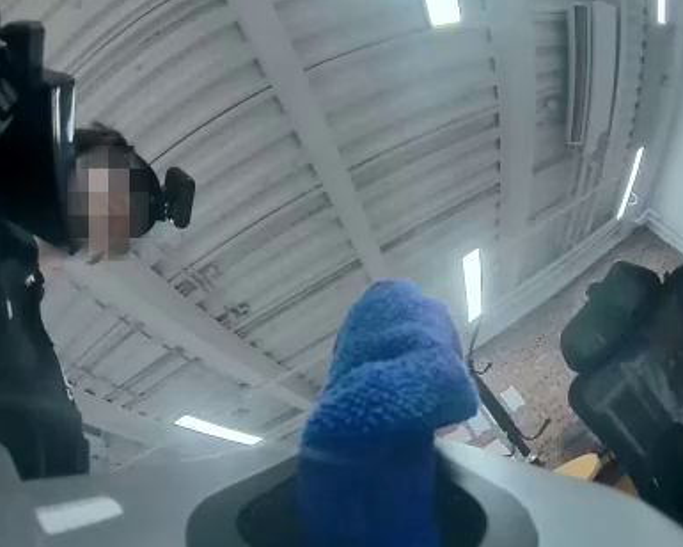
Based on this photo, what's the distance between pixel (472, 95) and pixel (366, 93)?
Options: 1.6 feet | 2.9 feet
2.9 feet
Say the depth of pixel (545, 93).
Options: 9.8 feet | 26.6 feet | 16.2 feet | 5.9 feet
5.9 feet
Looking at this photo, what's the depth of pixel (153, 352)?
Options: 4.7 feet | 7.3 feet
7.3 feet
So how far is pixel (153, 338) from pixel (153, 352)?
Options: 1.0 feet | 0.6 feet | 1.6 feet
0.6 feet
